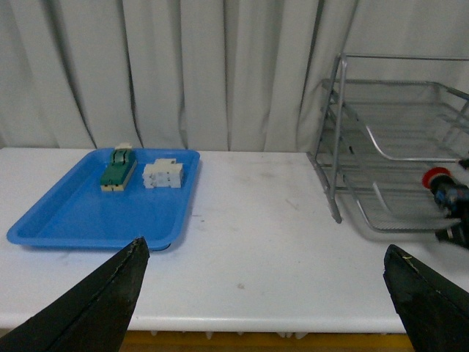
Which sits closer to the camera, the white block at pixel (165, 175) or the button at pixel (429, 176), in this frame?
the button
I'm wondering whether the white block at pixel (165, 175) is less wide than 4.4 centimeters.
nope
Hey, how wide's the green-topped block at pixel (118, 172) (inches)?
2 inches
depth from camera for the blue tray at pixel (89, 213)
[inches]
21 inches
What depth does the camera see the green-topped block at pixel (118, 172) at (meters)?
0.60 meters
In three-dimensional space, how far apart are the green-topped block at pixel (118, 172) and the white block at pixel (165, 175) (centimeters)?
10 centimeters
